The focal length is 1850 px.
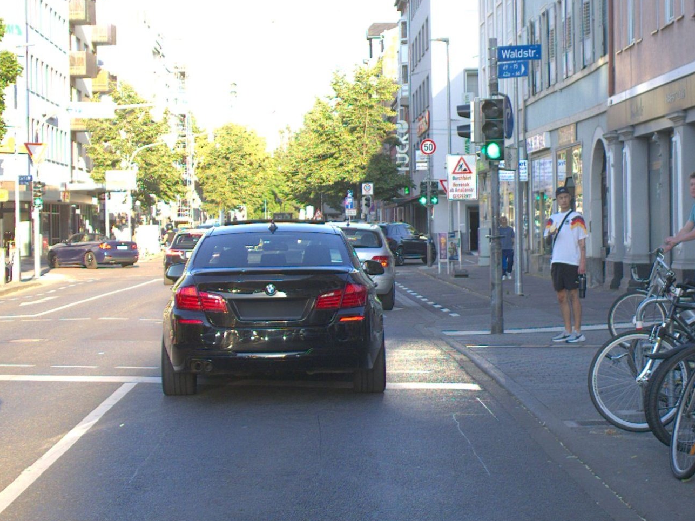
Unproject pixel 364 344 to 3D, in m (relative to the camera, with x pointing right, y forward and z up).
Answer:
(0.13, 14.52, -0.65)

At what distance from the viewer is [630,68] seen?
3807 centimetres

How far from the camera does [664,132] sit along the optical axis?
34.5 meters

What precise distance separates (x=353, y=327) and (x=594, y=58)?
30.4 m

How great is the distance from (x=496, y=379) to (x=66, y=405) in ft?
13.8

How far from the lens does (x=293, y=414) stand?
14187mm

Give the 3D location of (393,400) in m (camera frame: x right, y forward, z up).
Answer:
(0.38, 15.29, -1.15)

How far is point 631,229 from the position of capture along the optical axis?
37.9m

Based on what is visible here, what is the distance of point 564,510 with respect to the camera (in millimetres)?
9566

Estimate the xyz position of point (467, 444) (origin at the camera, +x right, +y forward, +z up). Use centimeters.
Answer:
(81, 1246, -123)

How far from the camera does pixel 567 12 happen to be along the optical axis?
47.3 m

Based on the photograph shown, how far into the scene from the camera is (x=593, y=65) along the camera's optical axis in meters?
43.8

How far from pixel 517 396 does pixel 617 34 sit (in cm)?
2631

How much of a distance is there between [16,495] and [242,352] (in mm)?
4423

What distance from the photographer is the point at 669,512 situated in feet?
31.1

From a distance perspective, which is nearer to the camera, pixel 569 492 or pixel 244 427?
pixel 569 492

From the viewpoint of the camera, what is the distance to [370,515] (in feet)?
31.2

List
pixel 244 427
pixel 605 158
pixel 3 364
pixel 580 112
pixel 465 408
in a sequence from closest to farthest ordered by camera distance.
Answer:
pixel 244 427
pixel 465 408
pixel 3 364
pixel 605 158
pixel 580 112

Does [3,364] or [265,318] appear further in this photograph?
[3,364]

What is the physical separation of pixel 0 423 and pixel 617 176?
95.7 feet

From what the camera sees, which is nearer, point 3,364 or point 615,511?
point 615,511

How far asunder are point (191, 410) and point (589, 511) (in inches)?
226

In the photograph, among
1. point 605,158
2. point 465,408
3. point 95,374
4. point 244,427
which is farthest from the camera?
point 605,158
